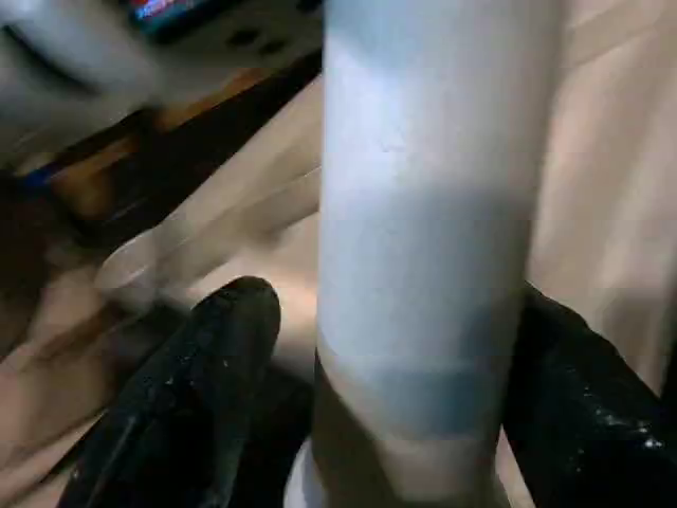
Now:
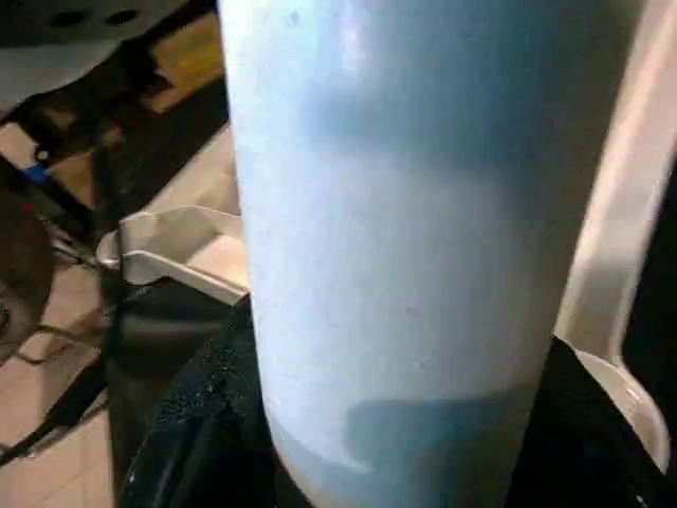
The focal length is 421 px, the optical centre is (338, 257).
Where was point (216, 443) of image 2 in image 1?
on the gripper
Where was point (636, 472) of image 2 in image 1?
on the gripper
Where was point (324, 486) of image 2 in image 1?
out of view
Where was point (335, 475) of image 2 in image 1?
out of view
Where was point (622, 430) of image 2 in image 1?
on the gripper
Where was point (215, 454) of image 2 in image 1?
on the gripper
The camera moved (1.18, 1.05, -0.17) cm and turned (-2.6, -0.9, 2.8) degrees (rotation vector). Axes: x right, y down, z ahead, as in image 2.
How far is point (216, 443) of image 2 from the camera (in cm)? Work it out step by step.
Match in image 1: it moves with the camera, so can't triangulate
Estimated depth ≈ 6.1 cm
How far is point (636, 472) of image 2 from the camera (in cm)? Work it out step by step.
Match in image 1: it moves with the camera, so can't triangulate
Estimated depth ≈ 5.7 cm
